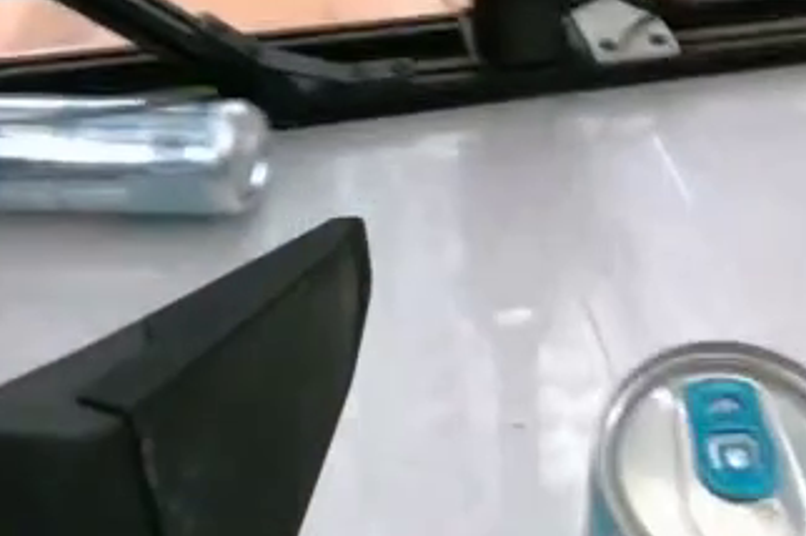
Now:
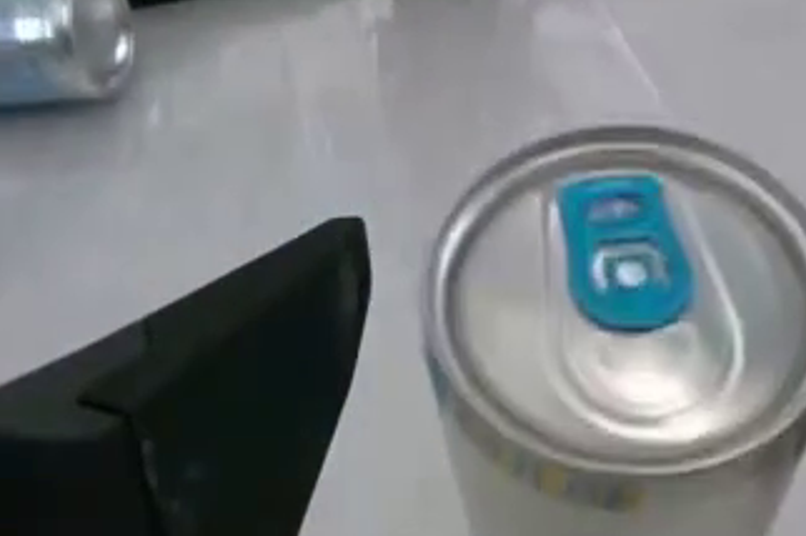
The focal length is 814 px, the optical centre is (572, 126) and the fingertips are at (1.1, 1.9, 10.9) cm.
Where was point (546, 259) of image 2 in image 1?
[677, 440]
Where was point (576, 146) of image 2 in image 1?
[692, 354]
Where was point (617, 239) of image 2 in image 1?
[725, 429]
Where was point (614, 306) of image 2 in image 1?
[726, 481]
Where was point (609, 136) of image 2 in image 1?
[715, 346]
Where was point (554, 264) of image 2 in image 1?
[682, 444]
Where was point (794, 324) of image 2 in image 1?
out of view
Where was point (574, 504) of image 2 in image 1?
out of view
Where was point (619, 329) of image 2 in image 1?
[730, 499]
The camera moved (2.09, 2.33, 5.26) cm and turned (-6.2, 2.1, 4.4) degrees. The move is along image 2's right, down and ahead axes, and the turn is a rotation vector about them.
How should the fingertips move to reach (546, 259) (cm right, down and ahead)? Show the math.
In image 1: (677, 440)
Lens distortion: small
With the camera's turn undone = (677, 440) rotated by (6.2, -2.1, -4.4) degrees = (663, 334)
Disparity in x = 663 − 546 = 117 px
Pixels from centre = 663 − 572 = 91 px
Depth = (focal length × move right − pixels from centre × move ahead) ÷ disparity = (814 × 2.09 − 91 × 5.26) ÷ 117 = (1701.26 − 478.66) ÷ 117 = 1222.6 ÷ 117 = 10.4 cm
Right of the camera = (x − centre x) × depth ÷ focal length = (546 − 572) × 10.4 ÷ 814 = -0.3 cm
Down from the camera = (y − centre y) × depth ÷ focal length = (259 − 126) × 10.4 ÷ 814 = 1.7 cm
From the fingertips = (right, down, depth) − fingertips = (-0.3, 1.7, 10.4) − (1.1, 1.9, 10.9) = (-1.4, -0.2, -0.5) cm
Between the fingers? yes
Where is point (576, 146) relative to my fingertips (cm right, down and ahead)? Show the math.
In image 1: (692, 354)
Lens distortion: small
With the camera's turn undone = (692, 354) rotated by (6.2, -2.1, -4.4) degrees = (673, 252)
Disparity in y = 252 − 146 = 106 px
Pixels from centre = 252 − 126 = 126 px
Depth = (focal length × move down − pixels from centre × move ahead) ÷ disparity = (814 × 2.33 − 126 × 5.26) ÷ 106 = (1896.62 − 662.76) ÷ 106 = 1233.86 ÷ 106 = 11.6 cm
Right of the camera = (x − centre x) × depth ÷ focal length = (576 − 572) × 11.6 ÷ 814 = 0.1 cm
Down from the camera = (y − centre y) × depth ÷ focal length = (146 − 126) × 11.6 ÷ 814 = 0.3 cm
From the fingertips = (right, down, depth) − fingertips = (0.1, 0.3, 11.6) − (1.1, 1.9, 10.9) = (-1.0, -1.6, 0.7) cm
Between the fingers? maybe
